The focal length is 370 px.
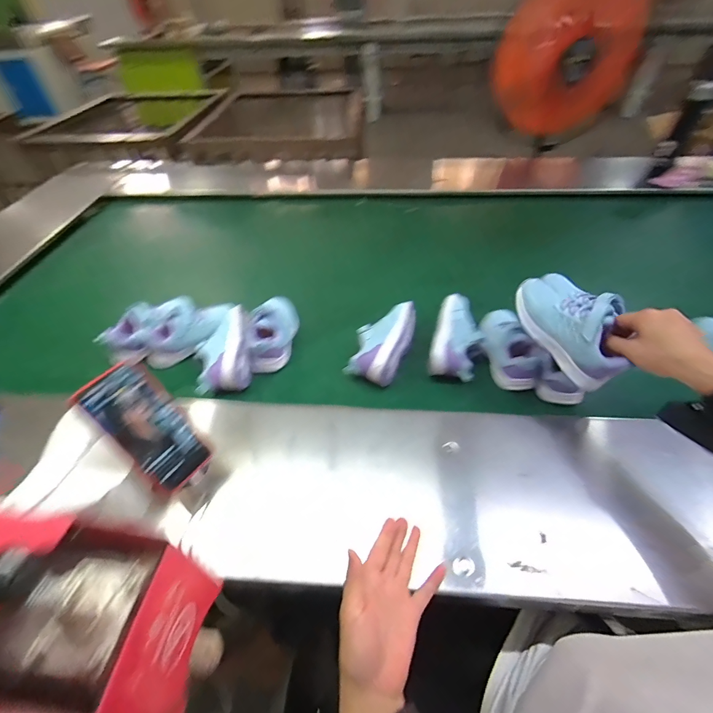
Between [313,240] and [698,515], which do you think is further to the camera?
[313,240]

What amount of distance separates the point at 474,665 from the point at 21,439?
2.374 ft

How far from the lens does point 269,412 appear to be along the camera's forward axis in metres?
0.538

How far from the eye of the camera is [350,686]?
32.3 centimetres

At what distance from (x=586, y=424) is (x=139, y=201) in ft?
3.977

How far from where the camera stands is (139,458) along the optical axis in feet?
1.442

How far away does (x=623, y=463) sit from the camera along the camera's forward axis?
0.528 m

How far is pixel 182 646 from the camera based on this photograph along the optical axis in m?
0.191

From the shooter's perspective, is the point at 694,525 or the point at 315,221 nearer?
the point at 694,525

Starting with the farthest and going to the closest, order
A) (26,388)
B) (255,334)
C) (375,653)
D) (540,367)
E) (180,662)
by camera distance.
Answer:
(26,388) > (255,334) > (540,367) > (375,653) > (180,662)

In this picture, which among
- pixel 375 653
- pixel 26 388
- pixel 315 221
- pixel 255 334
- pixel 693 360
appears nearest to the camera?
pixel 375 653

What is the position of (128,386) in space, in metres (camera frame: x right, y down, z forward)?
(-0.274, 0.036, 0.443)

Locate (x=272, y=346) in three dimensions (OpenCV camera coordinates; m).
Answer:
(-0.147, -0.018, 0.643)

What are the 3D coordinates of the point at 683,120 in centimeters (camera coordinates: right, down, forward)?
(129.3, -93.6, 145.6)

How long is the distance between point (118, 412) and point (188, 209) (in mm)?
877

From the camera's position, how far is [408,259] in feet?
4.046

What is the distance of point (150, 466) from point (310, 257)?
37.09 inches

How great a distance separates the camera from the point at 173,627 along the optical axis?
0.182 meters

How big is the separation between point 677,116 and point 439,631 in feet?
6.437

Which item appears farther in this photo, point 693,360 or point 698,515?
point 698,515

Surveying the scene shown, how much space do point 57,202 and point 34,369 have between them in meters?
0.926

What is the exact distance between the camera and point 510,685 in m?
0.421

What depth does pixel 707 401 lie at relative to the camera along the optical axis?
15.79 inches
